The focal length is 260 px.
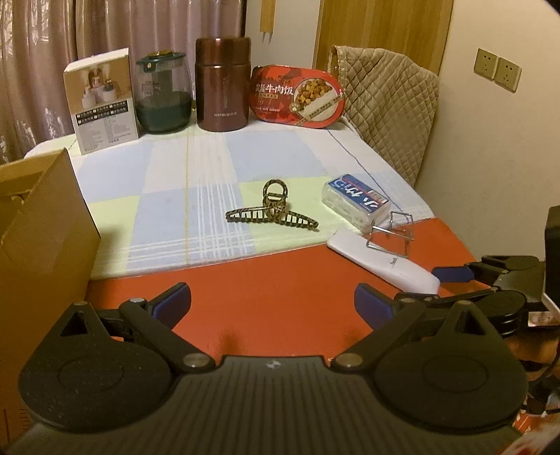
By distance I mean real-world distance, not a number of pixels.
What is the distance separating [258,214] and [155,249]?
135 millimetres

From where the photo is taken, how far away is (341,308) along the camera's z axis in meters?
0.244

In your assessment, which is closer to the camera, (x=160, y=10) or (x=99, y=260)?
(x=99, y=260)

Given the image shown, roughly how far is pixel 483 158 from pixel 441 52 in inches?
15.50

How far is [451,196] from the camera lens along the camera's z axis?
783mm

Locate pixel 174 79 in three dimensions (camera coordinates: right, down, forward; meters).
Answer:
(-0.193, -0.276, 0.428)

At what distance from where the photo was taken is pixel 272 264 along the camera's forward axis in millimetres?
280

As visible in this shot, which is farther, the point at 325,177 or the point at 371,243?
the point at 325,177

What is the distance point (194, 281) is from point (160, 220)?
0.104m

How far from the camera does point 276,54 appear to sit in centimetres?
78.0

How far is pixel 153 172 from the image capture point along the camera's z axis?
15.23 inches

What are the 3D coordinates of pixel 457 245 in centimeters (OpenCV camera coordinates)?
(27.3, 3.6, 31.9)

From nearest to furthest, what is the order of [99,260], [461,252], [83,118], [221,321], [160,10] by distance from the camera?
[221,321]
[99,260]
[461,252]
[83,118]
[160,10]

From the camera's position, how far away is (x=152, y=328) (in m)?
0.074

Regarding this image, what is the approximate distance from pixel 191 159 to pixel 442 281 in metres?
0.411

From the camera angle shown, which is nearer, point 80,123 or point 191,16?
point 80,123

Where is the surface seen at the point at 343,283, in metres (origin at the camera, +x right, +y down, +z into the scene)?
(0.075, 0.066, 0.268)

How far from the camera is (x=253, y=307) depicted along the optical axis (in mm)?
240

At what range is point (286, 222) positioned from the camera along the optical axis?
0.321 m

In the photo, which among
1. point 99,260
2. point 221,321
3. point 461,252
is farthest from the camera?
point 461,252

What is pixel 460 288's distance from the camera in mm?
263

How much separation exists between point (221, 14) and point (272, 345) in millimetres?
1460

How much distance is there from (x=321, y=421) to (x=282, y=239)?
0.267 meters
